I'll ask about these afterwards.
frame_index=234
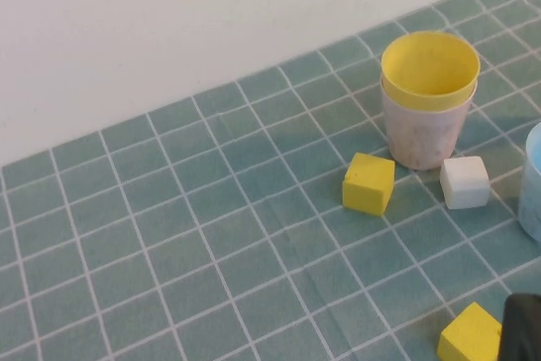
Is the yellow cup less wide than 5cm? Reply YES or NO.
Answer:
NO.
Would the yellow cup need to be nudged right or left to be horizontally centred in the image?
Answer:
Left.
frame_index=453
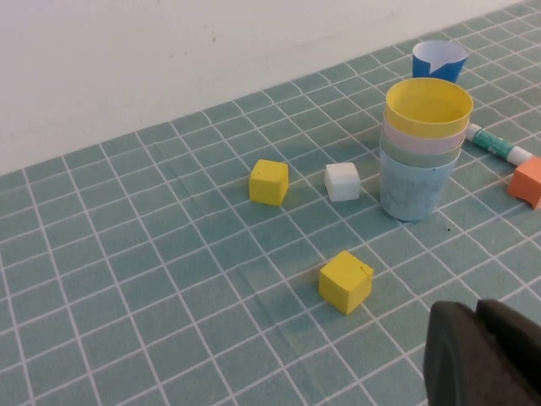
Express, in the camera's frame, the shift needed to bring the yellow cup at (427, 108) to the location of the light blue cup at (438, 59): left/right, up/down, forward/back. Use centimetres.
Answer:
Right by 3.2cm, up by 6.7cm, forward by 6.7cm.
